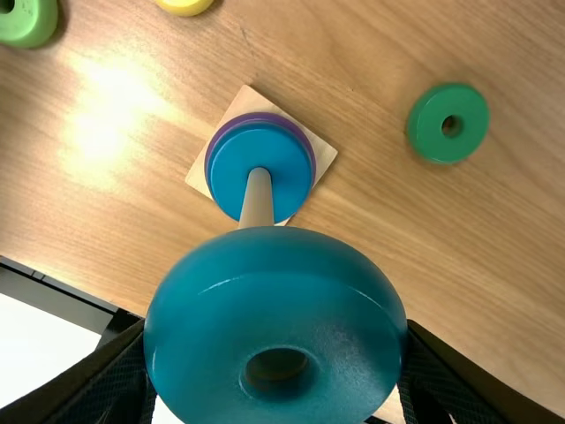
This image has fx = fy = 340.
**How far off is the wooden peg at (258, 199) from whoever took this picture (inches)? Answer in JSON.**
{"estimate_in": 6.4}

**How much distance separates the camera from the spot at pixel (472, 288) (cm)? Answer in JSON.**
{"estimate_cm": 31.9}

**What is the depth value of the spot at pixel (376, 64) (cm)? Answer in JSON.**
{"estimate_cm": 25.0}

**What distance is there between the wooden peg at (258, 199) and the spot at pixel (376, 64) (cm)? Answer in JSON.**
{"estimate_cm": 15.8}

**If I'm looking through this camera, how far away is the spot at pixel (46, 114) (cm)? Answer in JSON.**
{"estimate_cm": 25.5}

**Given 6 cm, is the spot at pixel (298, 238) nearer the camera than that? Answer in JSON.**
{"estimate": false}

